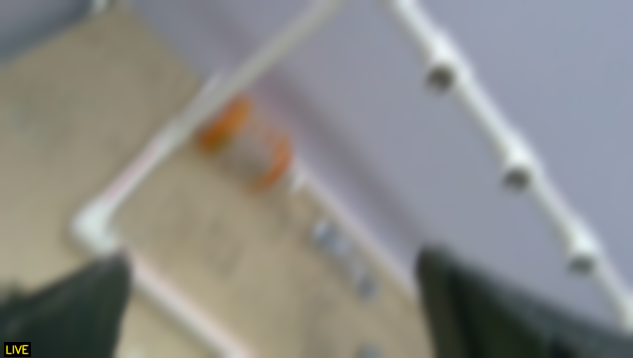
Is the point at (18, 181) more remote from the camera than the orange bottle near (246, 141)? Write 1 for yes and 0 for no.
0
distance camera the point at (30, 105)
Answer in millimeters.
560mm
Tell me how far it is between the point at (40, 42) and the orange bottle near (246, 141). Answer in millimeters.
313mm
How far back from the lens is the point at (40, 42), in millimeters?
632mm
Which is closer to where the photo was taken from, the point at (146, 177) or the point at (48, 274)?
The point at (48, 274)
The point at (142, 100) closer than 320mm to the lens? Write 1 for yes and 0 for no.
0
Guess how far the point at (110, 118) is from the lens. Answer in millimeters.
642mm
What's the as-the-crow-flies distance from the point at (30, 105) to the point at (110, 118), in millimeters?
102mm
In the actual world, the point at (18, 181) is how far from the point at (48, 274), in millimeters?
108mm
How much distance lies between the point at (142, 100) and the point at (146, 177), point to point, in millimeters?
132mm
